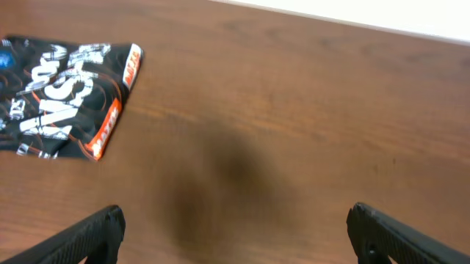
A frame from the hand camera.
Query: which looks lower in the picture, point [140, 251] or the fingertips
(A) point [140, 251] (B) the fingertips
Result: (A) point [140, 251]
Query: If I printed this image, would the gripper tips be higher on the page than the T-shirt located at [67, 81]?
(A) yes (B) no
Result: (B) no
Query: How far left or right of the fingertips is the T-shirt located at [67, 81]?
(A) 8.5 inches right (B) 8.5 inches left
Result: (B) 8.5 inches left
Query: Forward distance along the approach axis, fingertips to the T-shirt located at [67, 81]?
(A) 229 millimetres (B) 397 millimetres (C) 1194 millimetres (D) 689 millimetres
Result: (A) 229 millimetres
